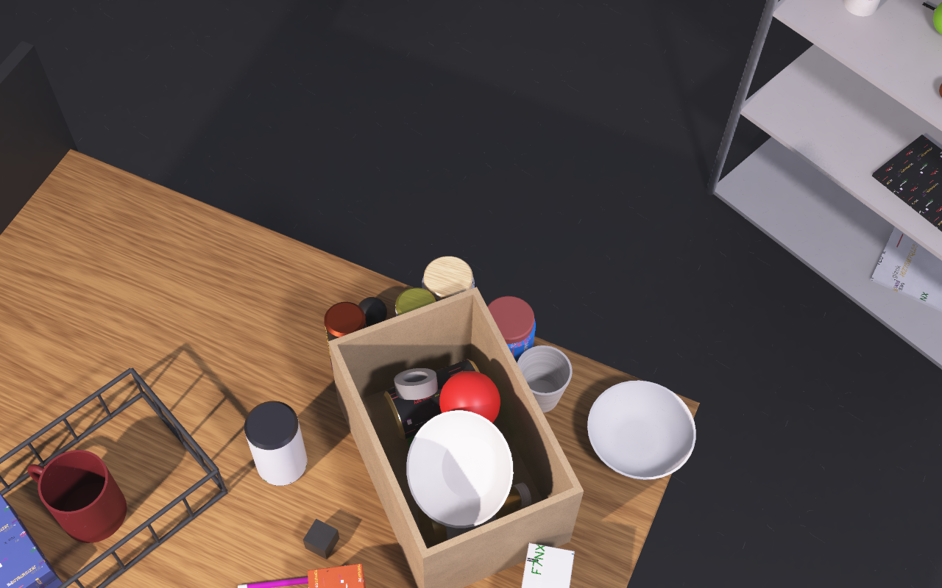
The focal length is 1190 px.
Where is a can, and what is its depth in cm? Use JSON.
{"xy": [276, 442], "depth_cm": 143.6}
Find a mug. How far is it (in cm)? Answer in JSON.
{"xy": [77, 491], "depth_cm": 152.3}
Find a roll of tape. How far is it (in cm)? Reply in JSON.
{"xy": [416, 384], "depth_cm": 145.3}
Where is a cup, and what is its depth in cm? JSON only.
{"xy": [545, 374], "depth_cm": 161.0}
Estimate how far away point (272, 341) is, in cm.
164.8
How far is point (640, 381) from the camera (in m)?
1.583
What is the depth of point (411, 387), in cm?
145.1
